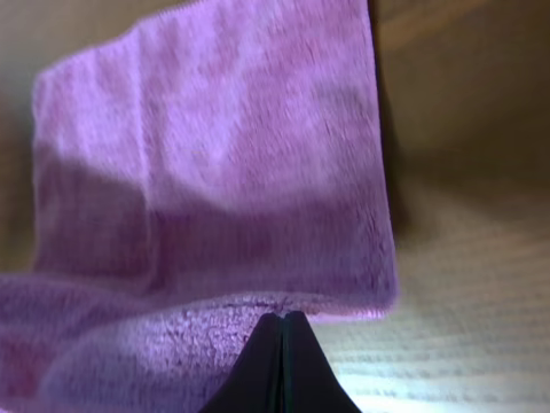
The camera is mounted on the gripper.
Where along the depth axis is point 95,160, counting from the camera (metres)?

around 0.273 metres

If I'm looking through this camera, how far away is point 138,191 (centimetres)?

around 24.7 centimetres

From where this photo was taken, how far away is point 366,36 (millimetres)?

around 178 millimetres

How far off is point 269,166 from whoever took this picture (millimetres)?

around 197 millimetres

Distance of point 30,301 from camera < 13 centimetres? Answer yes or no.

no

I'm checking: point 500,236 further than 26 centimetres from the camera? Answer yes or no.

no

